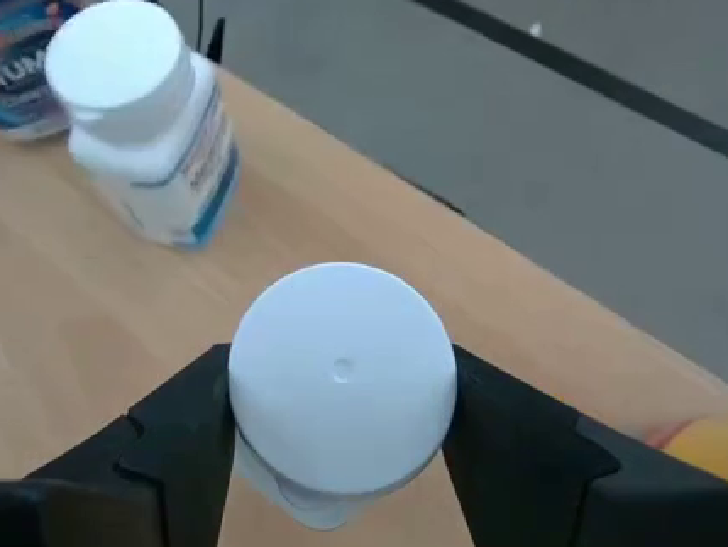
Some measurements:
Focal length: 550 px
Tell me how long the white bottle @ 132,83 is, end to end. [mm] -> 88 millimetres
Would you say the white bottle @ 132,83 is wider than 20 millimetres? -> Yes
